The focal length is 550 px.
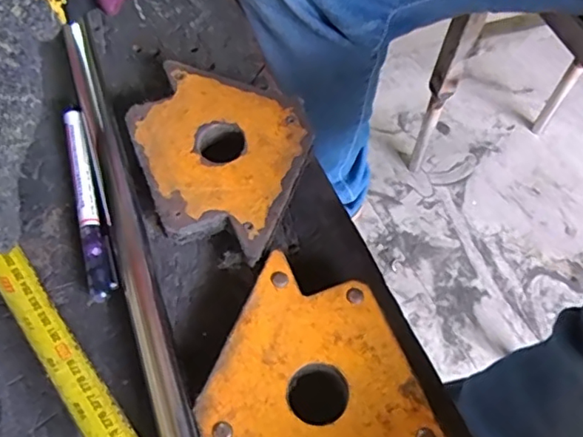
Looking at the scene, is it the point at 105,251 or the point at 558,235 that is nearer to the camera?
the point at 105,251

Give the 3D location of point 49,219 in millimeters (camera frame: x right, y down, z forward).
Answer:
(-138, 0, 317)

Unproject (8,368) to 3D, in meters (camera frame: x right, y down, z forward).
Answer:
(-0.139, 0.074, 0.273)

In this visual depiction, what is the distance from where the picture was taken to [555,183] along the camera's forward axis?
0.83m

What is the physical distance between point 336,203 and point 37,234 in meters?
0.17

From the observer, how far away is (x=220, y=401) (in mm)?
259

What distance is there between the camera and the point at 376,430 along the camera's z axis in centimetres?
25.4

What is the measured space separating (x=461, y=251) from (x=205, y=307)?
0.55 meters

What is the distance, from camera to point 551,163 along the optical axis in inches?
33.55

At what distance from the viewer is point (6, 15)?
246 mm

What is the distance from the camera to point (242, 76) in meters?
0.38

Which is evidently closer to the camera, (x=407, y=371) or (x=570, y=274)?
(x=407, y=371)

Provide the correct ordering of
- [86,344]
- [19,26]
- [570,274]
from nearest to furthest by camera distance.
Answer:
[19,26], [86,344], [570,274]

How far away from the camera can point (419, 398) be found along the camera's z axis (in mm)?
262

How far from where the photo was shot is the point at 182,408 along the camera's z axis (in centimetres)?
25.6

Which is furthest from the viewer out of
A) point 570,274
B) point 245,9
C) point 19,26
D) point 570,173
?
point 570,173

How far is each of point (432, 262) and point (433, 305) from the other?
6.2 centimetres

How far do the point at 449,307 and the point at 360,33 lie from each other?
0.44m

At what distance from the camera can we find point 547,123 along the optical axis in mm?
880

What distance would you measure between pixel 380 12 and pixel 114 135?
0.700 ft

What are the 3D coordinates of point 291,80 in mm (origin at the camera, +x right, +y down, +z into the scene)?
(0, -117, 467)

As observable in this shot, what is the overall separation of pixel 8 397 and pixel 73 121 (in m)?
0.16
